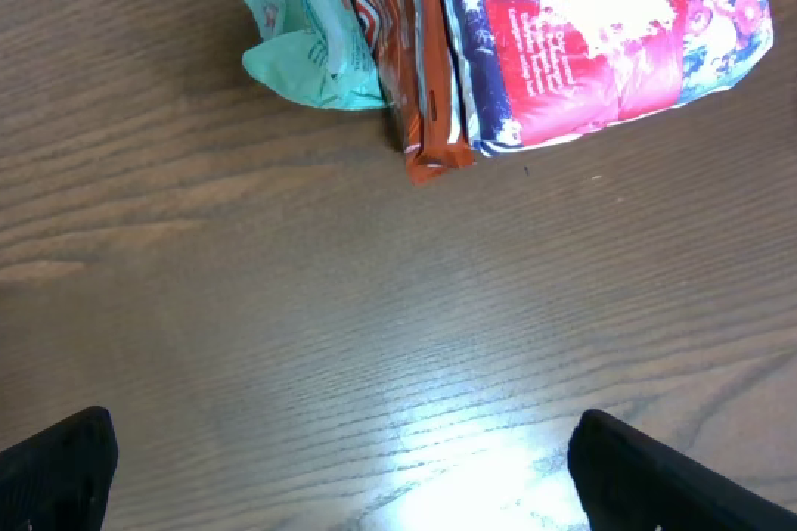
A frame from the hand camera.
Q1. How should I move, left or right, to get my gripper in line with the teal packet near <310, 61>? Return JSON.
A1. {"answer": "left"}

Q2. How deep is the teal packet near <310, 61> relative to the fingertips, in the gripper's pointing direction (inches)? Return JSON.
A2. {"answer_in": 7}

